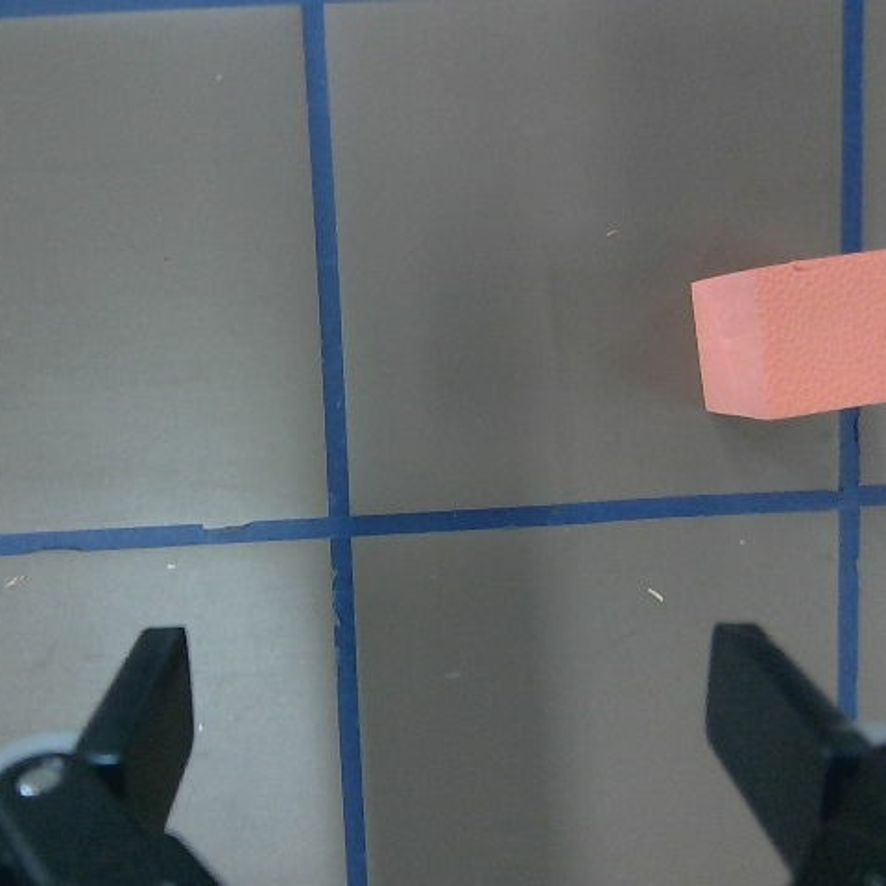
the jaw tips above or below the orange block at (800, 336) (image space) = below
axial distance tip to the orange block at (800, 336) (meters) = 0.195
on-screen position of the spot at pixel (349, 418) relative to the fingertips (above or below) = above
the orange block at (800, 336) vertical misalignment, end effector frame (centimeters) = 4.1 up
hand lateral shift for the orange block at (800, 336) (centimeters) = 14.7 right
